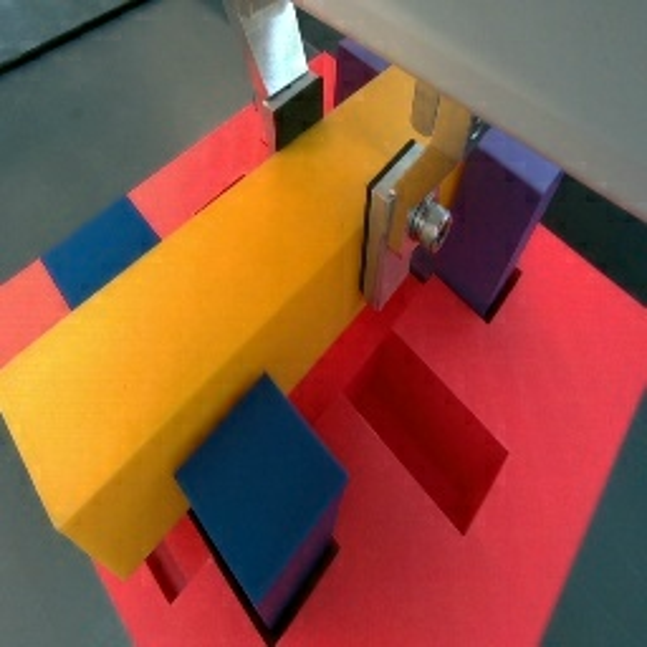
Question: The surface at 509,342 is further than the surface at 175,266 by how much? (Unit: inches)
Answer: 2.9

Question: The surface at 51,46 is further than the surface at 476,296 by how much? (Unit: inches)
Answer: 6.3

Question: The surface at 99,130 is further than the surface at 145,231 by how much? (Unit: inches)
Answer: 7.1

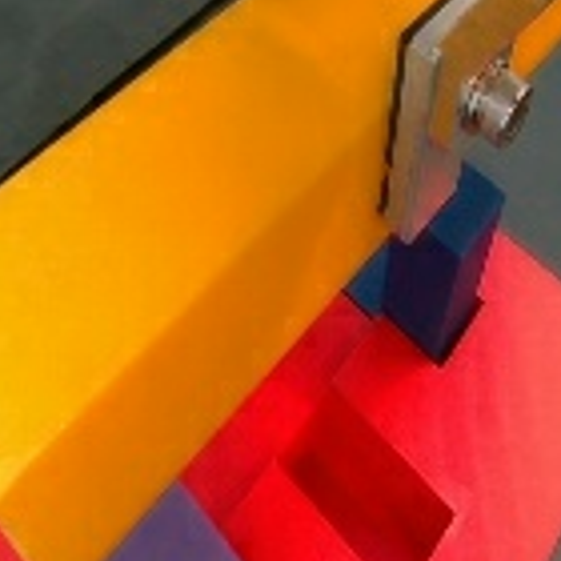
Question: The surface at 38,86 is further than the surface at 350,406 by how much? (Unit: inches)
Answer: 5.0

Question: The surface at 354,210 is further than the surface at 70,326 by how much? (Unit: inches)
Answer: 1.1

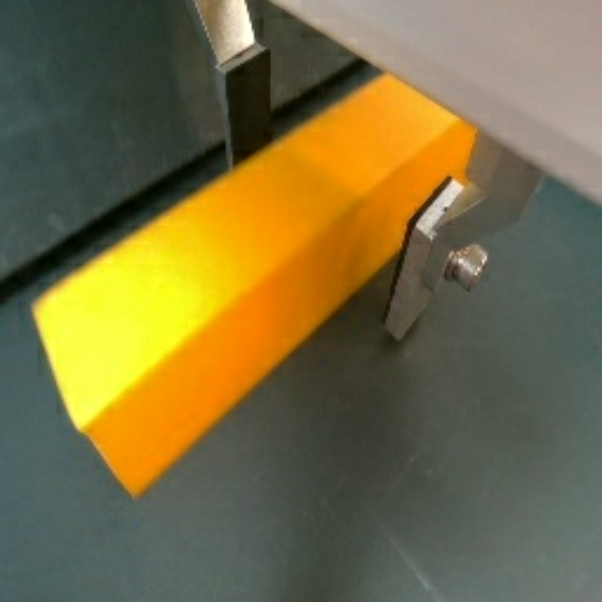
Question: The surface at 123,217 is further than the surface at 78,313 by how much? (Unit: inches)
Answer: 3.0

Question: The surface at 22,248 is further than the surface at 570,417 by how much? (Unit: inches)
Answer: 1.2

